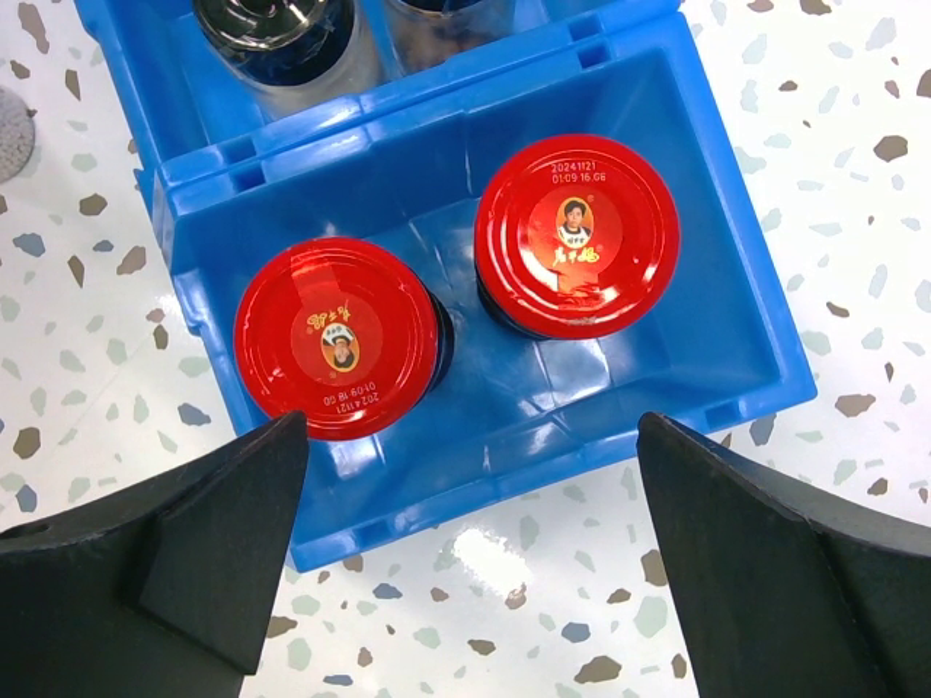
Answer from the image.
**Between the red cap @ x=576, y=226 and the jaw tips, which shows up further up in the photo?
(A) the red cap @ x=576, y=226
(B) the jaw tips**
A

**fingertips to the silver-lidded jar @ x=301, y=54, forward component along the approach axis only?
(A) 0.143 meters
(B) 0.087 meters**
A

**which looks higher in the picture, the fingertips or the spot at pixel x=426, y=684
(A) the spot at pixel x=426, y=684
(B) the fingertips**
B

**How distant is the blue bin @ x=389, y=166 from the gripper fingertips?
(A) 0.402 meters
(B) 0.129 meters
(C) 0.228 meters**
B

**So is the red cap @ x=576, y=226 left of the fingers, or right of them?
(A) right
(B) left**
A

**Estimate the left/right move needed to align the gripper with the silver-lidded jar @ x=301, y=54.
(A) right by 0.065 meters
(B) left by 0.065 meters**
B

